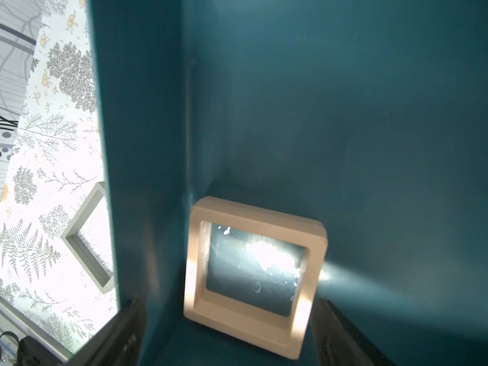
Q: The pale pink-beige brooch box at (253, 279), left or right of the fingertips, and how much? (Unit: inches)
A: right by 0.6 in
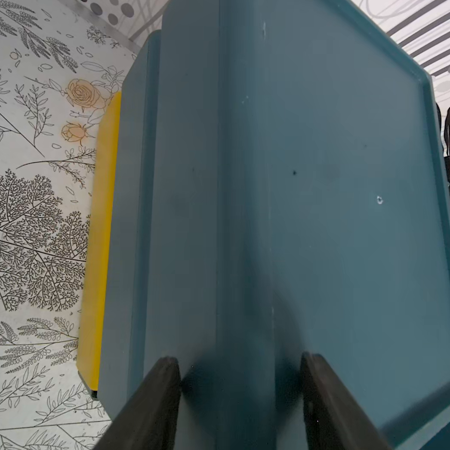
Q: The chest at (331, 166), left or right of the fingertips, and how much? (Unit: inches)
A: right by 1.8 in
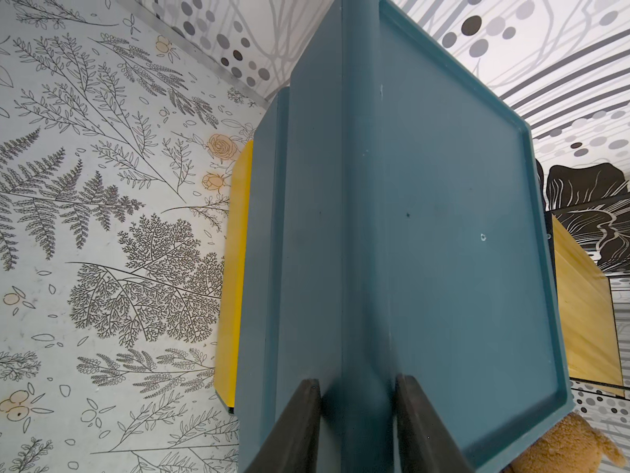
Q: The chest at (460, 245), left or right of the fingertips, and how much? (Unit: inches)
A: right by 2.4 in
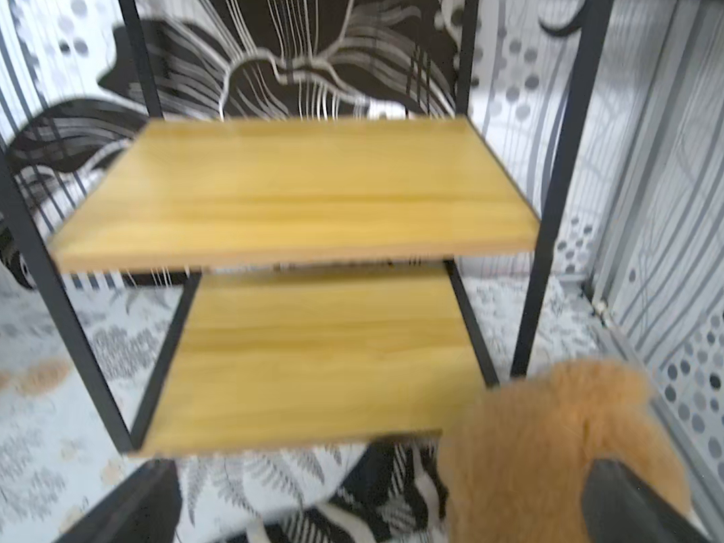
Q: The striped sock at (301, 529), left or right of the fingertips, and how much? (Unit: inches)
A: left by 2.0 in
